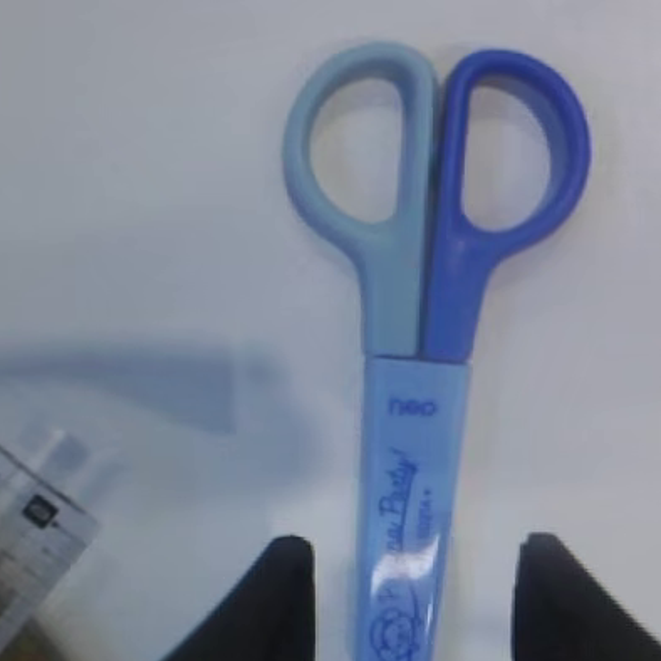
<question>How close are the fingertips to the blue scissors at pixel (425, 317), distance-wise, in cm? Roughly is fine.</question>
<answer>approx. 5 centimetres</answer>
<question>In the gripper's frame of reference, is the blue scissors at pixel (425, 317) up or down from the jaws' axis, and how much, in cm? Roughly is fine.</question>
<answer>up: 3 centimetres</answer>
